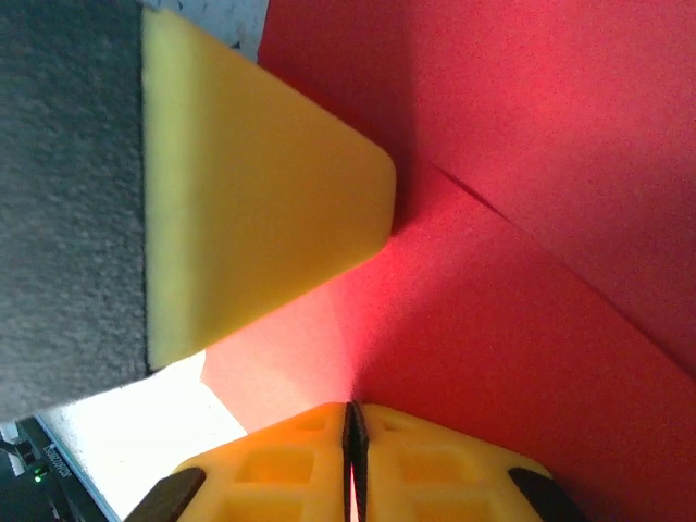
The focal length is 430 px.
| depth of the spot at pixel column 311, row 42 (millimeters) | 74 |
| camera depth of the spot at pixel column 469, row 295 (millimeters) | 68 |
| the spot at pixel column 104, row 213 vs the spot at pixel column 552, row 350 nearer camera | spot at pixel column 104, row 213 |
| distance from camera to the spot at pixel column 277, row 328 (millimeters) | 103 |
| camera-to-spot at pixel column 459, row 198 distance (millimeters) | 64 |
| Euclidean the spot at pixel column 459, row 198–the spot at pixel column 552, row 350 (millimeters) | 26 |
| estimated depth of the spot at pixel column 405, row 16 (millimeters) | 62 |
